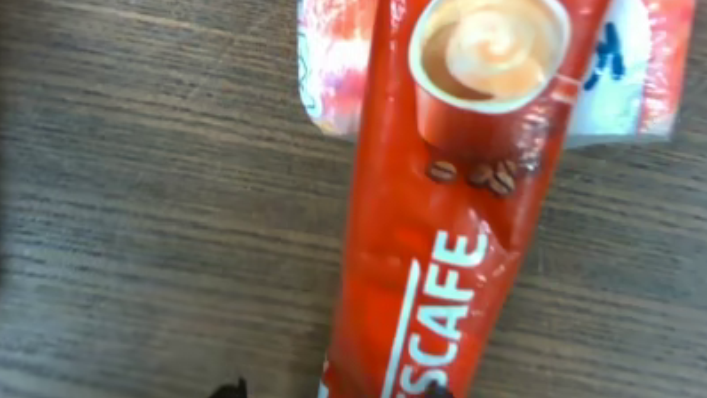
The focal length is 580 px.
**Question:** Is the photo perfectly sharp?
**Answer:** No, the photo is somewhat blurry.

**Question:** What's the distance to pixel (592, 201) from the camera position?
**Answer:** approximately 11.1 cm

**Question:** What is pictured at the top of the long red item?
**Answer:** It is a picture of a cup with a creamy drink in it.

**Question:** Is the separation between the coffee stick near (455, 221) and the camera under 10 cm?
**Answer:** yes

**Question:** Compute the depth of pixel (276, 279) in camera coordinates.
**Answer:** approximately 11.3 cm

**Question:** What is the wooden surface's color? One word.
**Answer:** Brown

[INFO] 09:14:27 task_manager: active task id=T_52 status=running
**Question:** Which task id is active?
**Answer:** The active task id is T_52.

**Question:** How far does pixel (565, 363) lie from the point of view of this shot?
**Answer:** approximately 11.9 cm

